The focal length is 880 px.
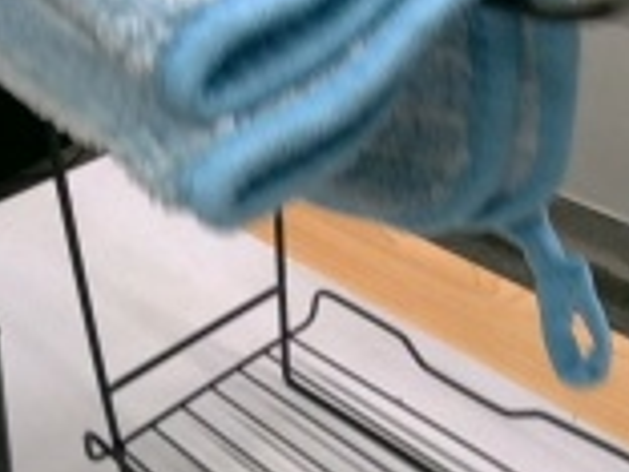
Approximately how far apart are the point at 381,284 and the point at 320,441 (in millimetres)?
160

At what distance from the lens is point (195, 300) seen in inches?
20.51

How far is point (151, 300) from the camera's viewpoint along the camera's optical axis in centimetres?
52.2

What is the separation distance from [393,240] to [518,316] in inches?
4.36

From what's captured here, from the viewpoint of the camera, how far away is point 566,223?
5.420ft

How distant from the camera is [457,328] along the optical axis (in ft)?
1.719

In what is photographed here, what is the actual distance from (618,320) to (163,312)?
1116 mm

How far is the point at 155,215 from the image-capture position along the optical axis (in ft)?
1.975

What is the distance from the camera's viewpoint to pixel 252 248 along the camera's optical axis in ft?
1.855

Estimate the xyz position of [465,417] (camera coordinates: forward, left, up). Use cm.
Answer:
(43.7, -7.6, -9.1)

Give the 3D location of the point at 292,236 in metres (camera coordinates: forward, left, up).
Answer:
(0.611, 0.016, -0.001)

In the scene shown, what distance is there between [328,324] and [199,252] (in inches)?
4.32

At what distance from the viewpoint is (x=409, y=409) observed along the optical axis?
0.443 meters

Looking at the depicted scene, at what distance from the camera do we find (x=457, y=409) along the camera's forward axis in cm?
44.3

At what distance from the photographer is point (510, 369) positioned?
1.622 ft

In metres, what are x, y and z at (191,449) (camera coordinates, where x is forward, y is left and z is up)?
(0.423, 0.060, -0.105)

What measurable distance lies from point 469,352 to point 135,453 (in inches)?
7.88

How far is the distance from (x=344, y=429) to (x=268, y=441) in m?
0.038
